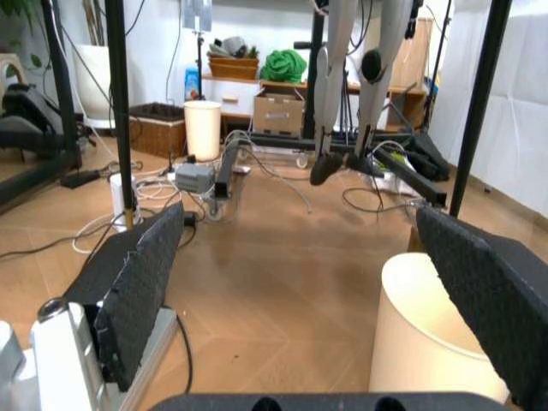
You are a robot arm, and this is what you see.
The distance from the camera to the point at (323, 271) is 3.3 feet.
The point at (398, 122) sits 8.1 feet from the camera.
The photo places the point at (14, 116) at a depth of 5.0 feet.
In camera coordinates, the point at (240, 116) has a depth of 7.5 feet.
The point at (14, 116) and the point at (398, 122) are 8.9 feet apart.
Comparing how far the point at (271, 36) and the point at (132, 262) are from the camera, the nearer is the point at (132, 262).
